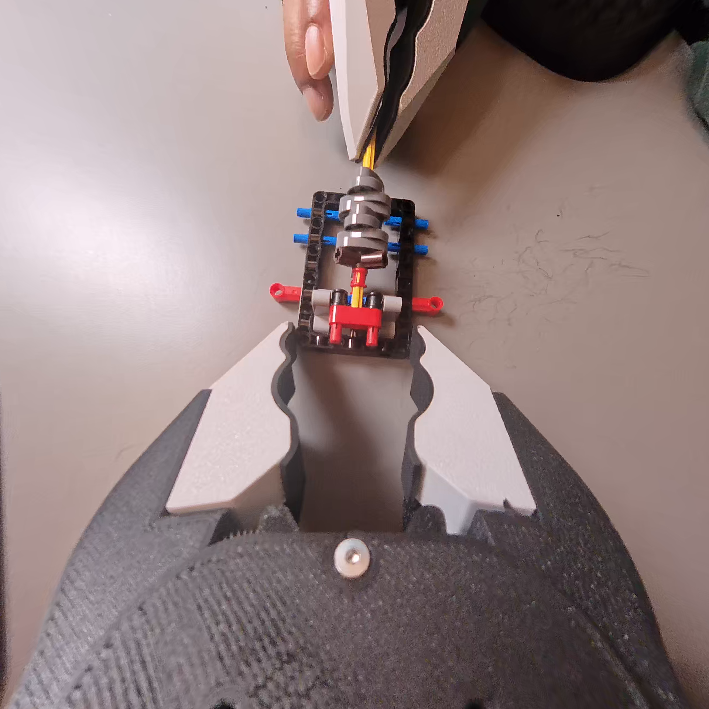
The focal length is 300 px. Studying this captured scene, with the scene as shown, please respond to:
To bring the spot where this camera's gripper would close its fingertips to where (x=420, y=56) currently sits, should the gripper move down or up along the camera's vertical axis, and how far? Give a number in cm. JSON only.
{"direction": "up", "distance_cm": 11.2}

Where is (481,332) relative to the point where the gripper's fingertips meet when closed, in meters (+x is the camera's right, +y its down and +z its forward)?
(0.068, 0.003, 0.007)

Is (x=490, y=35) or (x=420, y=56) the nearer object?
(x=420, y=56)

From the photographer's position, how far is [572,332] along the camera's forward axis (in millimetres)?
163

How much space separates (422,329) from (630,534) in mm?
141

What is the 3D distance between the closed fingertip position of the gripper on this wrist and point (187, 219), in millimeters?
111

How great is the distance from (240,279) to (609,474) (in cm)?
21.2

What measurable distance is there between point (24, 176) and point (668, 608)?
38.9 centimetres

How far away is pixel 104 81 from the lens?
0.592 feet

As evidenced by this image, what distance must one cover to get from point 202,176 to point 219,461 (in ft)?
0.562

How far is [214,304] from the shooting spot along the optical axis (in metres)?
0.155

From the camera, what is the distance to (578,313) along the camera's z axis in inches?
6.51

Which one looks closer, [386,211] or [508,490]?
[508,490]

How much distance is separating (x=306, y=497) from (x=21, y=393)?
14.2 centimetres

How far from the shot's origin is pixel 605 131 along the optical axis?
195 mm

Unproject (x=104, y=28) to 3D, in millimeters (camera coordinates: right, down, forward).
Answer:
(-159, -207, 189)

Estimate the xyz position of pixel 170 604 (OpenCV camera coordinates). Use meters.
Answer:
(-0.028, 0.038, 0.045)

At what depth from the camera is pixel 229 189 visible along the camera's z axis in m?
0.170

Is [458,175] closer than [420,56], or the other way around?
[420,56]

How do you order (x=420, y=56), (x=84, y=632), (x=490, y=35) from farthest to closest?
(x=490, y=35) > (x=420, y=56) > (x=84, y=632)

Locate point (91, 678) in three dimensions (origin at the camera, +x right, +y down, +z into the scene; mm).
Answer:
(-34, 42, 38)

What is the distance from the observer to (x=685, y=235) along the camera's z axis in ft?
0.591

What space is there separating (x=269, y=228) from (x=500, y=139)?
6.16 inches

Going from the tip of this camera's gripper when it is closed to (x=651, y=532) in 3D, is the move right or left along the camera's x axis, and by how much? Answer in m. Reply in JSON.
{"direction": "right", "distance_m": 0.141}

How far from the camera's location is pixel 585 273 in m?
0.171

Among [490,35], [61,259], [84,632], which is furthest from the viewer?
[490,35]

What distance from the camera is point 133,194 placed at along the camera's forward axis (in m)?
0.166
